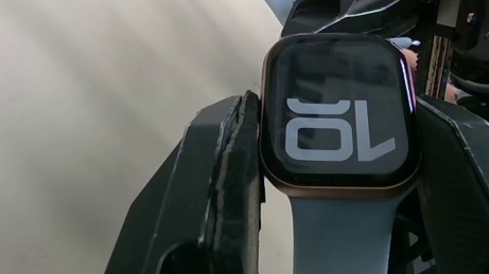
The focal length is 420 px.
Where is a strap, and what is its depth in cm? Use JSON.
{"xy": [342, 236], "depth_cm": 8.9}
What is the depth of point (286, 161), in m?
0.083
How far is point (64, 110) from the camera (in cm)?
14.0
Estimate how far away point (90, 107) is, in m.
0.149
